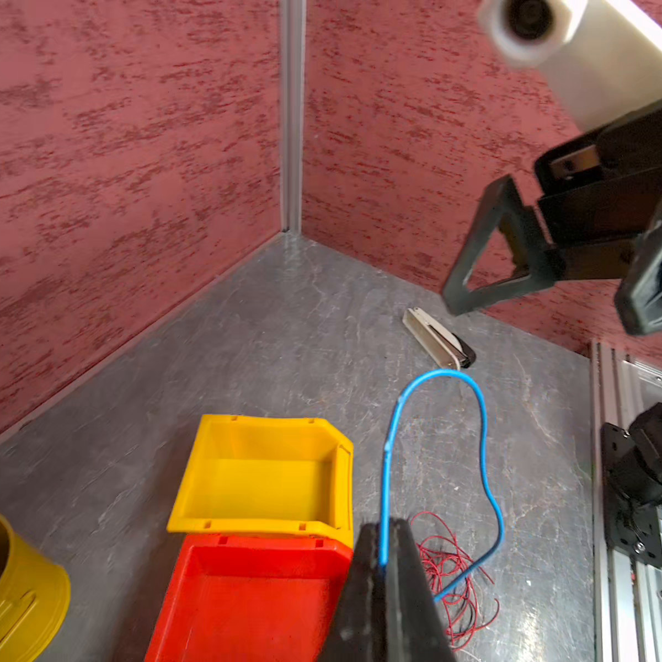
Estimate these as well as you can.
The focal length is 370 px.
What length does the yellow plastic bin at x=269, y=470 have? Report lengths in cm. Digits only. 18.1
open gripper how much for the yellow plastic bin at x=269, y=470? Report lengths in cm. Digits only. 11.8
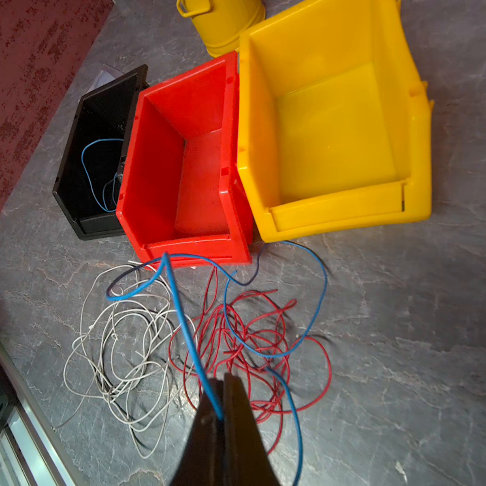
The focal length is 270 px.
What length does the rigid red bin at x=183, y=208 have? Report lengths in cm. Digits only. 17.1
